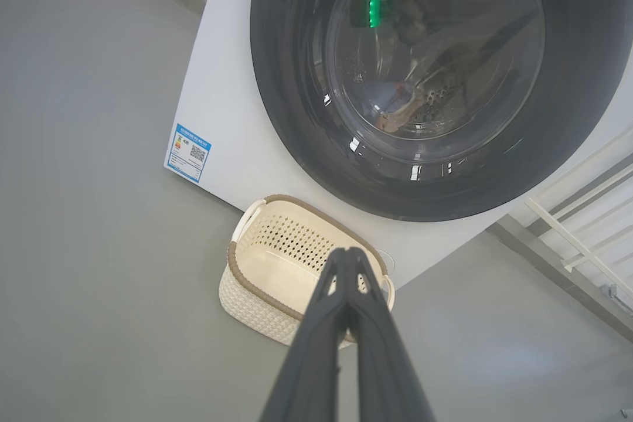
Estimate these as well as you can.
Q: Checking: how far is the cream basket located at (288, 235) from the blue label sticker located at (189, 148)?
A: Somewhere around 24.7 cm.
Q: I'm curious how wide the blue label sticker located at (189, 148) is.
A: Roughly 7.0 cm.
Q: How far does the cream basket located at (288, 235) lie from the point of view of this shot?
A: I'd estimate 59.0 cm.
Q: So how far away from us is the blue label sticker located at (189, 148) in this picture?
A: About 52.6 cm.
